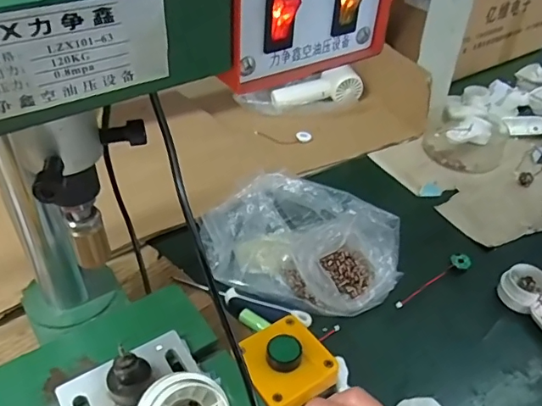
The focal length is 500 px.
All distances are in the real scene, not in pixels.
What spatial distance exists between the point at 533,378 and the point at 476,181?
29.5cm

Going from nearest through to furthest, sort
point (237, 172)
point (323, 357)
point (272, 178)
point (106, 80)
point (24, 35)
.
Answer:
point (24, 35) → point (106, 80) → point (323, 357) → point (272, 178) → point (237, 172)

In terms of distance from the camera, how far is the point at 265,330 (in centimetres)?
43.1

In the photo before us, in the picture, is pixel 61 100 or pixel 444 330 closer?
pixel 61 100

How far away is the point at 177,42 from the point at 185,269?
0.398 meters

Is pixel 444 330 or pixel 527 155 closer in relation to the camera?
pixel 444 330

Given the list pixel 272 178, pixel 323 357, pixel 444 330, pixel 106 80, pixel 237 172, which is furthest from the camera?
pixel 237 172

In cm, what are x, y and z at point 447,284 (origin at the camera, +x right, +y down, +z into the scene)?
(19.3, 8.9, 53.9)

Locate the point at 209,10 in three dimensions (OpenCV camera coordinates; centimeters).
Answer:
(-2.1, -6.7, 17.3)

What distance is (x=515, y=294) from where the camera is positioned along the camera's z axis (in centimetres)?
50.9

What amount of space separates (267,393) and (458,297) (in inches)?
10.08

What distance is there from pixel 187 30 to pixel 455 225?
0.522m

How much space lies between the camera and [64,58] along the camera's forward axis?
0.497 ft

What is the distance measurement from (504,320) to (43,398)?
43.3 cm

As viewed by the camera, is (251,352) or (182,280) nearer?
(251,352)

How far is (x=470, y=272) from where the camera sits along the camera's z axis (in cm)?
54.8

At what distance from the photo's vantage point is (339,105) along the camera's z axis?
79.6 centimetres

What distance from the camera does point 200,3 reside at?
17.0 cm

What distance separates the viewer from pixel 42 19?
5.58 inches

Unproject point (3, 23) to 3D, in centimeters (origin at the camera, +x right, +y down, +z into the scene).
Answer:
(-7.2, -4.8, 13.7)

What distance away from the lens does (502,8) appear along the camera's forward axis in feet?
2.916

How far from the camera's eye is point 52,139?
21.5 centimetres

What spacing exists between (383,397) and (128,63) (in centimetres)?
37.9
